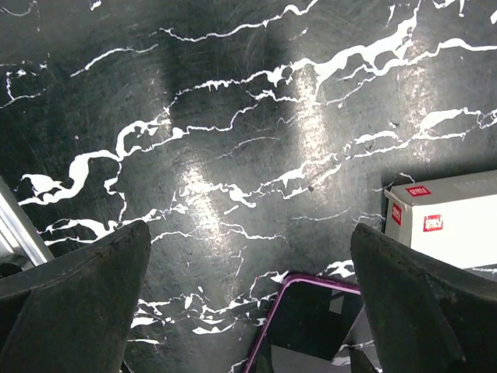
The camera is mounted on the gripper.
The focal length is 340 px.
Along the gripper's pointing direction, the white box at column 488, row 218 lies ahead of the fingertips by 38 mm.
To bring the tool in line with the white box at column 488, row 218, nudge it right.
The forward distance from the fingertips along the tool axis to the phone at column 314, row 331 is 10 mm.
